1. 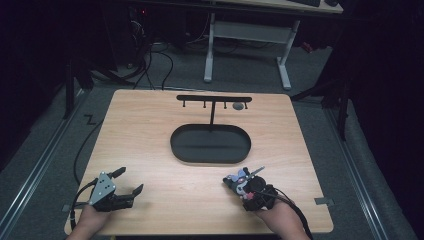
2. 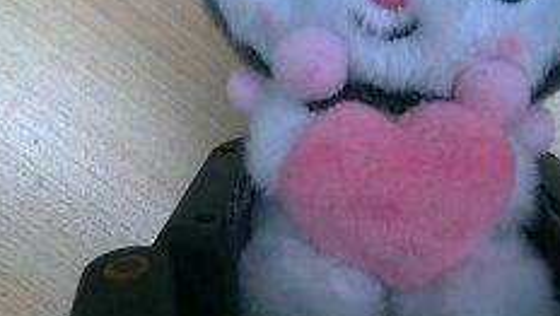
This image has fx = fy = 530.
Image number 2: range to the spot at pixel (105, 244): 5.0 inches.
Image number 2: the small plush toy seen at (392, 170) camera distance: 2.3 inches.
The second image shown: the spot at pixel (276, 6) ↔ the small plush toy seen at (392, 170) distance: 1.0 inches.
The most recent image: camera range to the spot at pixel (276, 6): 2.5 inches.
